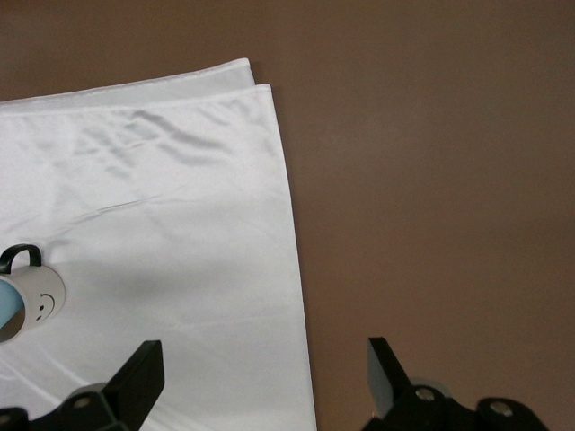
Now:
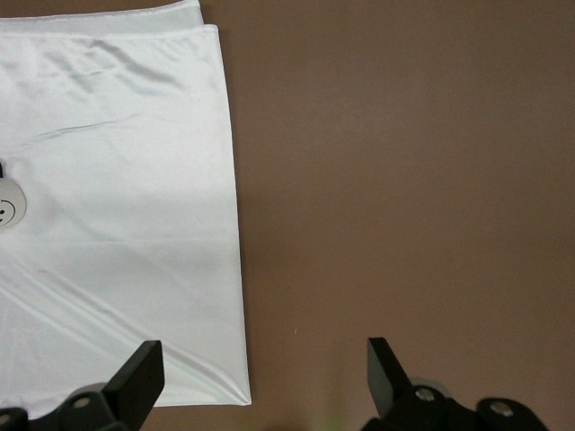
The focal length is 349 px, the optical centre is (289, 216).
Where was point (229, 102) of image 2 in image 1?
[286, 165]
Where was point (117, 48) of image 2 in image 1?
[160, 117]
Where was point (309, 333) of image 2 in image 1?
hidden
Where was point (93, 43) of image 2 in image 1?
[134, 114]
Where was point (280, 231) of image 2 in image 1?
[351, 303]
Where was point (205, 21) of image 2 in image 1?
[256, 81]
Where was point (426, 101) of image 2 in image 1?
[506, 146]
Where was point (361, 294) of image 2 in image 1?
[446, 367]
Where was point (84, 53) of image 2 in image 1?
[125, 125]
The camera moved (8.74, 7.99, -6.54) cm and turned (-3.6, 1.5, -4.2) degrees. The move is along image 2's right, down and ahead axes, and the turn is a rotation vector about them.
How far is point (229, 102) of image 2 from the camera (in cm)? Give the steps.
Same point in image 1: (286, 165)
Lens distortion: small
Corrected for the turn = (286, 165) rotated by (3.6, -1.5, 4.2) degrees = (281, 142)
Shift in x = 281 - 229 = 52 px
Pixels from centre = 281 - 289 = -8 px
Depth = (focal length × move right - pixels from centre × move ahead) / shift = (349 × 8.74 - (-8) × (-6.54)) / 52 = (3050.26 - 52.32) / 52 = 2997.94 / 52 = 57.7 cm
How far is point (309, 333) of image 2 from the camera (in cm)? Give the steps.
Same point in image 1: hidden, so can't triangulate
Estimated depth ≈ 65.1 cm
